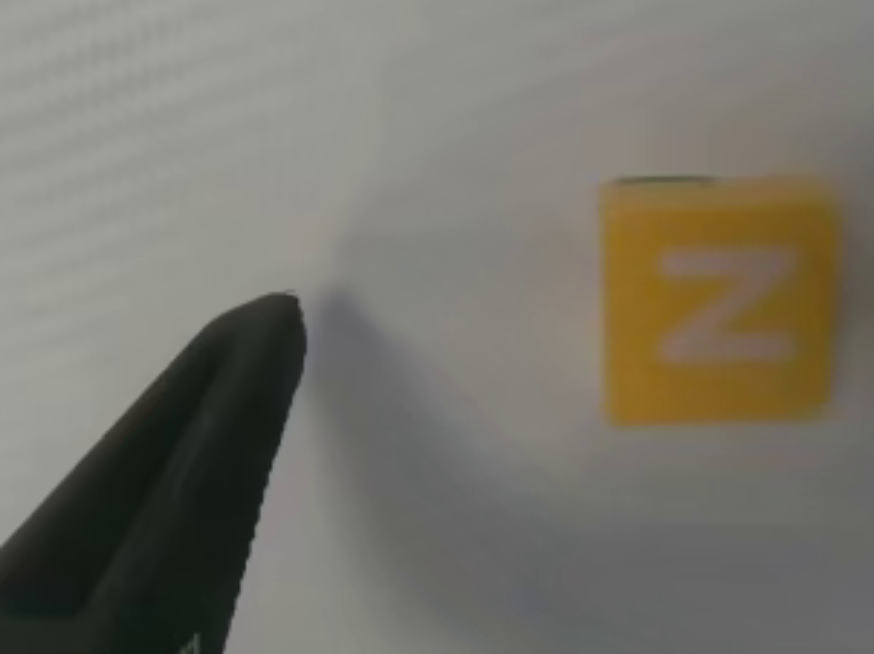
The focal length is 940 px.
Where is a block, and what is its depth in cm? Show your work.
Location: (719, 247)
Endpoints: (718, 182), (725, 422)
Span in pixels = sqrt((725 - 718)^2 + (422 - 182)^2) = 240 px
Real span ≈ 3.1 cm
Depth = focal length * real span / span in pixels = 940 * 3.1 / 240 = 12.1 cm
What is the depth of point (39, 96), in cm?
12.2
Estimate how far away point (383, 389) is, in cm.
13.9
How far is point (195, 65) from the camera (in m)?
0.121
